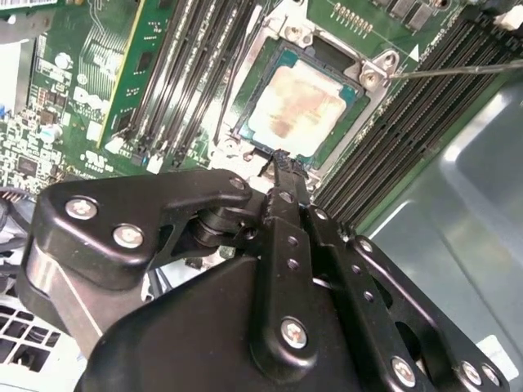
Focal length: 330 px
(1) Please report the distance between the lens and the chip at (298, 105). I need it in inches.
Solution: about 6.8 in
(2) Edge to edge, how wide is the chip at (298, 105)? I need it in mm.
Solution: about 43 mm
